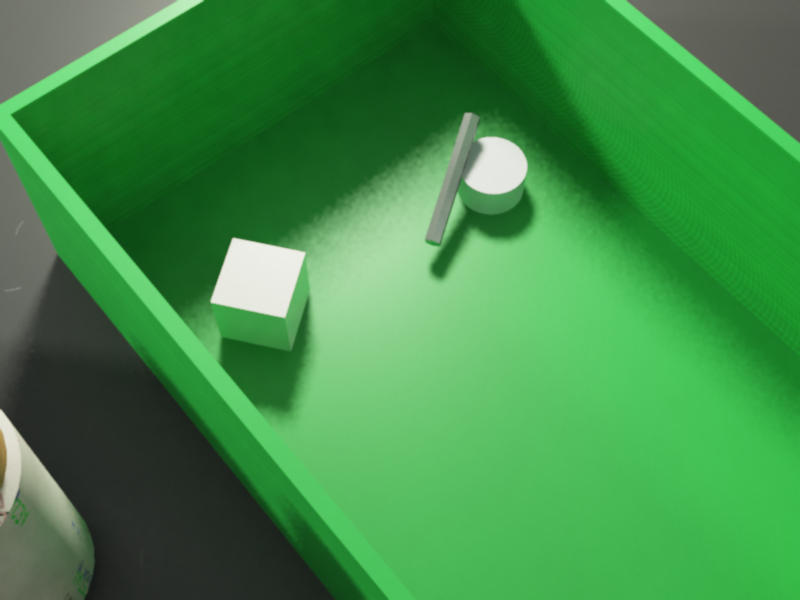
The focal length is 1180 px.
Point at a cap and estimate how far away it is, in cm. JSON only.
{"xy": [493, 176], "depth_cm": 61.3}
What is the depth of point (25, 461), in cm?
43.8
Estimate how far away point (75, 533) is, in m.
0.50
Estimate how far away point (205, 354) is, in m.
0.46
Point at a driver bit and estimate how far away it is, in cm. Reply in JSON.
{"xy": [452, 179], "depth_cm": 60.6}
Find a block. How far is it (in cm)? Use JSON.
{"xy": [261, 294], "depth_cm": 56.1}
